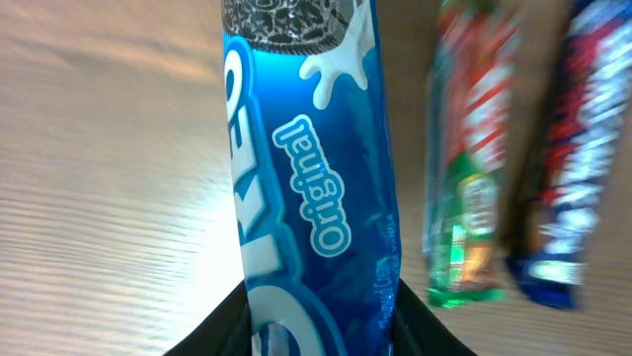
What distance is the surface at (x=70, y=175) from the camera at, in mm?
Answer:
162
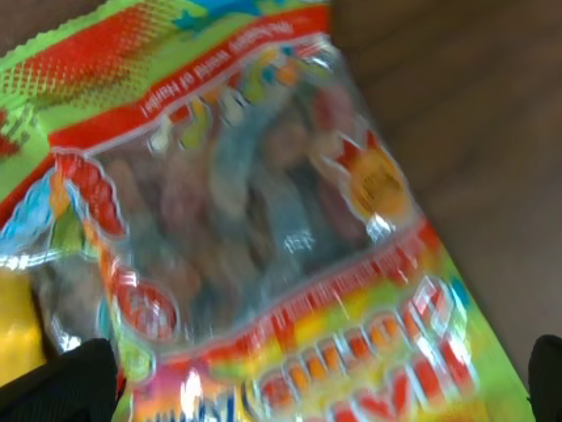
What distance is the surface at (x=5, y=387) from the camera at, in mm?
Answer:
73
